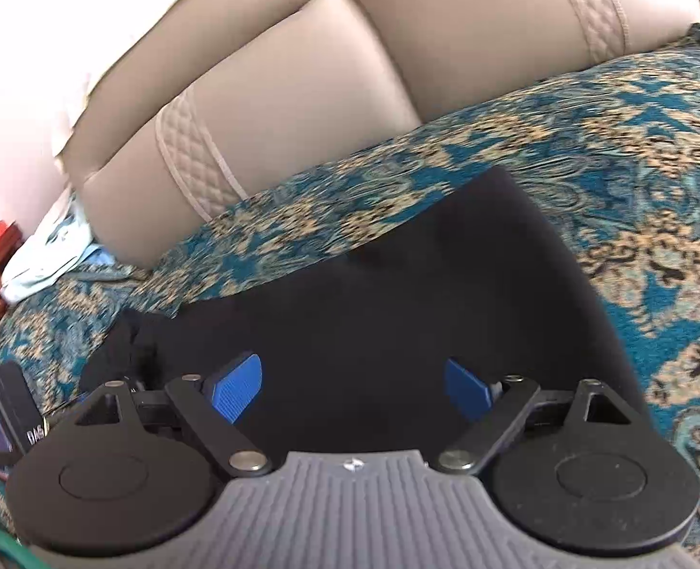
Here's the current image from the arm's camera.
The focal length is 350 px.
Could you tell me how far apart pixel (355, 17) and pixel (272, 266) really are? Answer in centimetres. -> approximately 37.8 cm
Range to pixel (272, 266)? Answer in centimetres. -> approximately 32.4 cm
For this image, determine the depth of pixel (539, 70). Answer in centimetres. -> approximately 37.8 cm
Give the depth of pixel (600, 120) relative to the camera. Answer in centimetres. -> approximately 22.5 cm
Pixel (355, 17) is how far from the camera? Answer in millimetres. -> approximately 402 mm
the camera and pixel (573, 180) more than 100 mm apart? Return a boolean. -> true
